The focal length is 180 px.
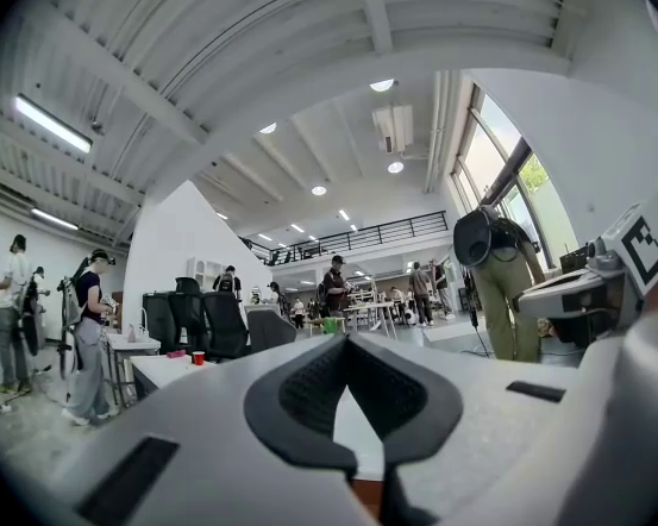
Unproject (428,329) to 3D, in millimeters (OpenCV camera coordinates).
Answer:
(2249, 1558, 3638)

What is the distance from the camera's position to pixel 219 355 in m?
1.476

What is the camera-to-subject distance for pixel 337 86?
1012 millimetres

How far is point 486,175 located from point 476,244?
416.0cm

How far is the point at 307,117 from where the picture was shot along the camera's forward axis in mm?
4564

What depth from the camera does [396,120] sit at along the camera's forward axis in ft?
12.510

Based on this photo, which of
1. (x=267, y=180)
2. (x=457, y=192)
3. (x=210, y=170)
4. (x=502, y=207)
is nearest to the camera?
(x=502, y=207)

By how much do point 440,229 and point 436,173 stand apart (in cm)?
216.8

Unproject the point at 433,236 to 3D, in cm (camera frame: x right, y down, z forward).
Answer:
(398.5, -98.5, 609.3)

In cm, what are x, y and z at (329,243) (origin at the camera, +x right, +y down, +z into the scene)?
(-0.8, -87.0, 789.6)

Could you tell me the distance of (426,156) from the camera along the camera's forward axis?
5080mm

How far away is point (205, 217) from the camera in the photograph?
12.403 feet

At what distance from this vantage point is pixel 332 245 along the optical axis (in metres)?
7.762

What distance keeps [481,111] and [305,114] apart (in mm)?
4843

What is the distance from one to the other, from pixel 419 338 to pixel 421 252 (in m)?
4.651

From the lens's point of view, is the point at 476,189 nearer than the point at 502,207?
No

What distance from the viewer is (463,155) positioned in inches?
157.10

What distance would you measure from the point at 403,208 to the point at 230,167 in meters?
7.150

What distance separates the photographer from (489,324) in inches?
42.59

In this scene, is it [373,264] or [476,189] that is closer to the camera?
[476,189]

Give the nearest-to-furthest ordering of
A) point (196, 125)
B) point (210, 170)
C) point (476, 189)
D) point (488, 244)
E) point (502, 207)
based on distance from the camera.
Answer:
point (488, 244), point (196, 125), point (502, 207), point (476, 189), point (210, 170)

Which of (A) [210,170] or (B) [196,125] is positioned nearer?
(B) [196,125]

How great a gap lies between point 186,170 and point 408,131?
547.5cm
